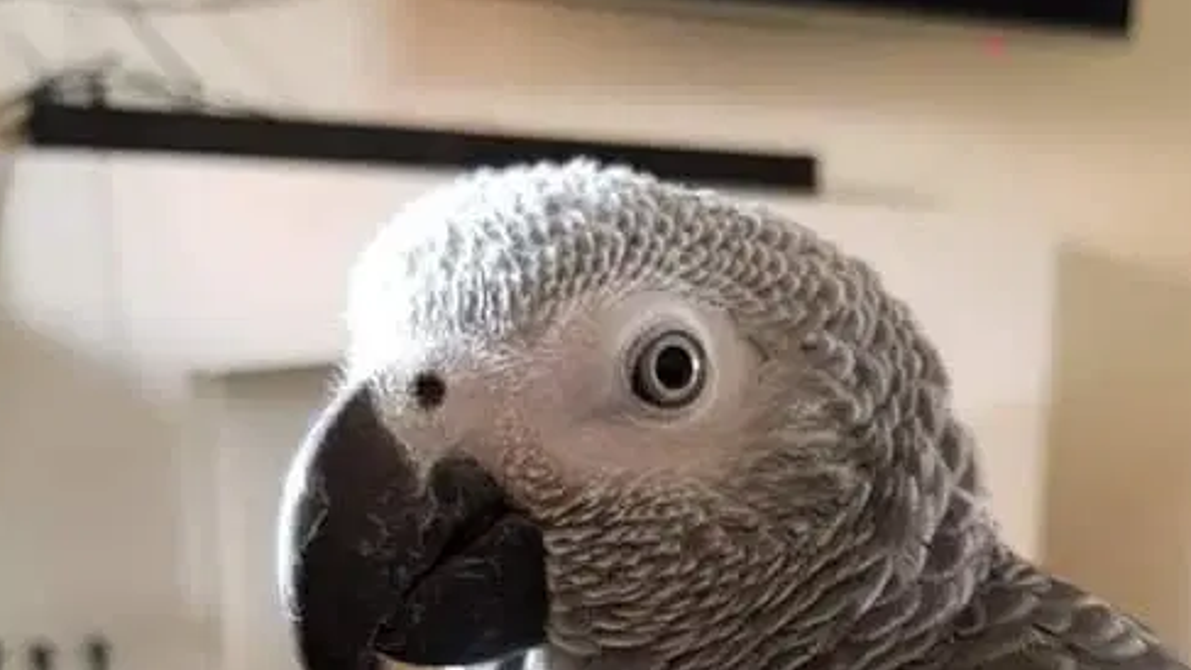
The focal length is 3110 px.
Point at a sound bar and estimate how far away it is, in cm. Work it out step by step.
Position in the image: (390, 145)
Edge pixels: (23, 123), (815, 174)
Size in the image = √((815 − 23)² + (174 − 123)²) = 794 px
Physical size ≈ 90.0 cm
Distance = focal length × physical size / size in the image = 3110 × 90.0 / 794 = 352.5 cm
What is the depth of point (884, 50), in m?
3.921
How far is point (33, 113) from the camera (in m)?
3.469
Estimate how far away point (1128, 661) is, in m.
2.074
